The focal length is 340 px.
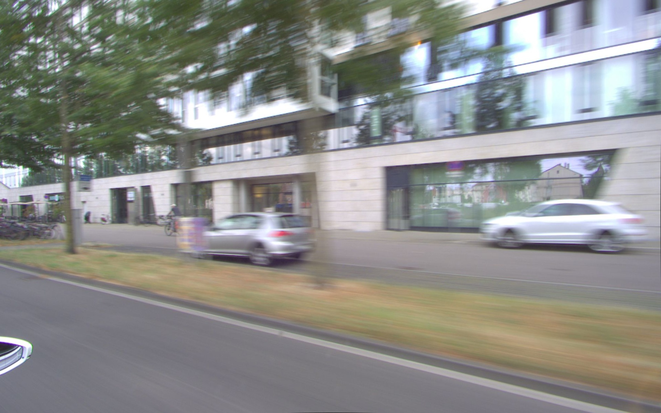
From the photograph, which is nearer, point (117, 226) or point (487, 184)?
point (487, 184)

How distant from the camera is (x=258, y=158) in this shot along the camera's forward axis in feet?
81.6

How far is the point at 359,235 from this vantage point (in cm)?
1713

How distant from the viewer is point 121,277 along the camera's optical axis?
23.4ft

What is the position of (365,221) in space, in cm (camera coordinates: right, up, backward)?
(205, -49, -1990)

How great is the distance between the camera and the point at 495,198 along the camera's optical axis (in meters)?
16.6

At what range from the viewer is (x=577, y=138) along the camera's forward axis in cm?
1440

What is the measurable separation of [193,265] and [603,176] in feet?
53.4

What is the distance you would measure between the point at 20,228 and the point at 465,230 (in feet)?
75.5

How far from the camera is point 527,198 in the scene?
15.7m

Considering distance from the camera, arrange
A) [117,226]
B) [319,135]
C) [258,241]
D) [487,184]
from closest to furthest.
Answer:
1. [319,135]
2. [258,241]
3. [487,184]
4. [117,226]

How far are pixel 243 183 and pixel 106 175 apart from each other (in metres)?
21.1

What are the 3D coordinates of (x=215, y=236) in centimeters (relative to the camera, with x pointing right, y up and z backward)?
(-344, -68, -1006)

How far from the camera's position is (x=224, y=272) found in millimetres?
7749

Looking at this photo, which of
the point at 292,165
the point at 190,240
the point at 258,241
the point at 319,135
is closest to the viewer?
the point at 319,135

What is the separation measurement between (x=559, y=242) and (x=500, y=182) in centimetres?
592

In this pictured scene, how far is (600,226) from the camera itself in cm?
1029

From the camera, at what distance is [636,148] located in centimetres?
1340

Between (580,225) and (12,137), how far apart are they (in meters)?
25.5

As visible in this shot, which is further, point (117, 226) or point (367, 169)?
point (117, 226)

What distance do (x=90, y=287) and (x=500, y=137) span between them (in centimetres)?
1655

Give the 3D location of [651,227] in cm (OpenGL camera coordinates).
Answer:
(1254, -54, -1322)

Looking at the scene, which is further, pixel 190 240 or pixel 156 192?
pixel 156 192
